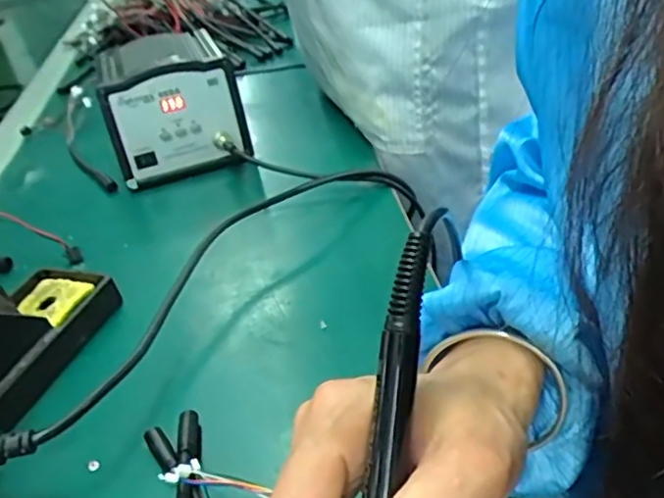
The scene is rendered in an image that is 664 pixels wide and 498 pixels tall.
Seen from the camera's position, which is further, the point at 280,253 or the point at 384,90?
the point at 384,90

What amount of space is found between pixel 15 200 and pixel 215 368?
1.283ft

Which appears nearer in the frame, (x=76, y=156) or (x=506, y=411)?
(x=506, y=411)

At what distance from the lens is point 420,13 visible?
0.54 m

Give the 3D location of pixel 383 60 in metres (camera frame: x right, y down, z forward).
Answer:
(0.046, -0.169, 0.568)

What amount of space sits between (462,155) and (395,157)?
63 millimetres

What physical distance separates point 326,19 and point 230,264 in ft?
0.87

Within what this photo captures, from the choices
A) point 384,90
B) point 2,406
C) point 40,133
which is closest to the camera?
point 2,406

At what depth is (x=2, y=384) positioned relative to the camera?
1.271ft

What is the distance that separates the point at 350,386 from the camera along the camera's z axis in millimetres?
215

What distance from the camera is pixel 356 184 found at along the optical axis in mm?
568

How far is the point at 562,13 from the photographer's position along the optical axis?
0.26 meters

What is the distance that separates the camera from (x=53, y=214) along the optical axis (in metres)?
0.64

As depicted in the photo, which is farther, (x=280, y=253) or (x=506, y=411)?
(x=280, y=253)

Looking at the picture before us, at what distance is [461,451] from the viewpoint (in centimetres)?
19.6

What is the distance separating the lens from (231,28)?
1045mm

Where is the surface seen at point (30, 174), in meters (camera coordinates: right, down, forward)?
(-0.342, -0.085, 0.722)

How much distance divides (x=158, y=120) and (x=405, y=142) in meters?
0.24

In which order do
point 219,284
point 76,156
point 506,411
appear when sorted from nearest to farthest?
1. point 506,411
2. point 219,284
3. point 76,156

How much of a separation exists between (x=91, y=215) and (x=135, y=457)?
339mm

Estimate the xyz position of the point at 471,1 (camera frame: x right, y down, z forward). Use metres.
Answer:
(0.116, -0.206, 0.528)

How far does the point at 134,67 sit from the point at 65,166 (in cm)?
14.2

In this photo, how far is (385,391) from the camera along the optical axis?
201 millimetres
